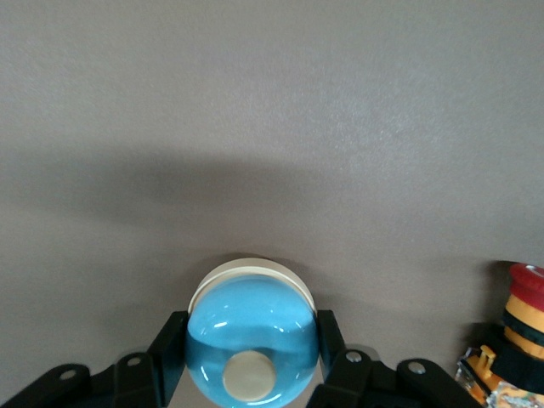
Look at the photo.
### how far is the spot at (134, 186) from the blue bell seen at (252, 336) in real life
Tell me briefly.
About 3.7 in, straight-line.

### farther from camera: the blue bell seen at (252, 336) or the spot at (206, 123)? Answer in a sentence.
The spot at (206, 123) is farther.

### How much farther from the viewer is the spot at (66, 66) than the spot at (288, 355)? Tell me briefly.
1.1 in, approximately.

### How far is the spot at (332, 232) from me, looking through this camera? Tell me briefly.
Around 6.6 in.

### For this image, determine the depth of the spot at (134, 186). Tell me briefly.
Estimated at 6.4 in.

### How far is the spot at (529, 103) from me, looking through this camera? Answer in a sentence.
It's about 6.2 in away.

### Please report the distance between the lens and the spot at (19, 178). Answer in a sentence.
The spot at (19, 178) sits about 6.4 in away.

